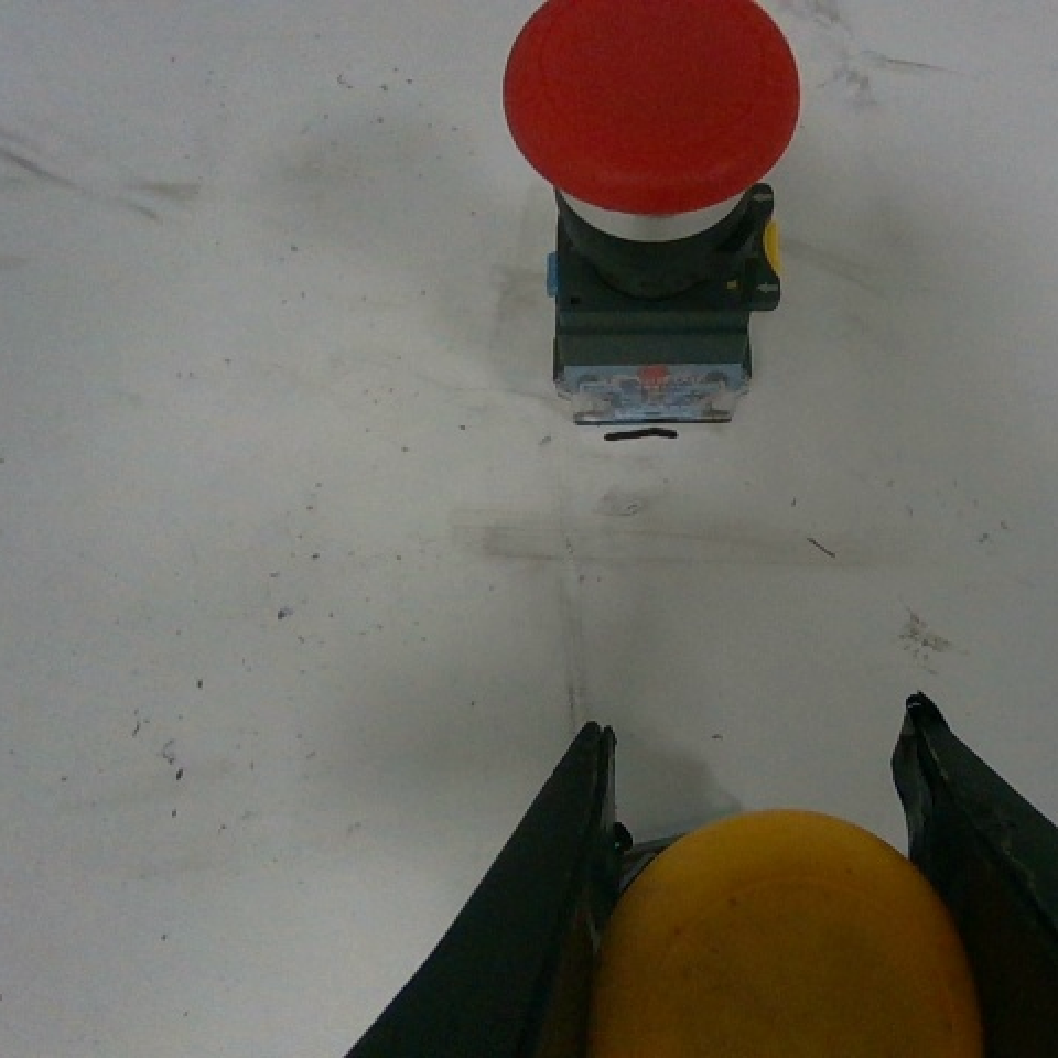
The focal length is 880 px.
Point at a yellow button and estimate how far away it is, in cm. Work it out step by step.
Location: (776, 935)
Opposite edges: (605, 934), (955, 934)
Span in pixels = 955 − 605 = 350 px
Physical span ≈ 3.2 cm
Depth = focal length × physical span ÷ span in pixels = 880 × 3.2 ÷ 350 = 8.0 cm
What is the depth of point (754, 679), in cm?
16.2
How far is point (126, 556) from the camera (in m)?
0.168
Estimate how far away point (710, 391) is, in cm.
16.4
